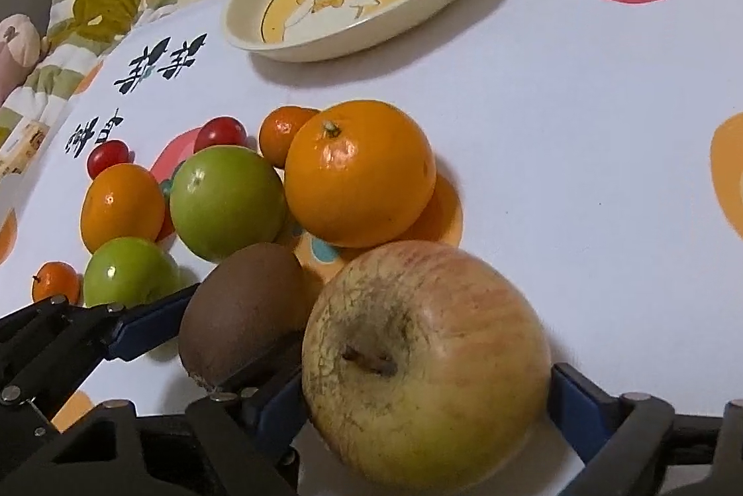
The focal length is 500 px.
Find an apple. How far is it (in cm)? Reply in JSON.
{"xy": [426, 357], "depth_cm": 11.2}
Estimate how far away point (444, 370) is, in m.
0.111
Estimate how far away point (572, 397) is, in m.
0.111
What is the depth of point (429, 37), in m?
0.259
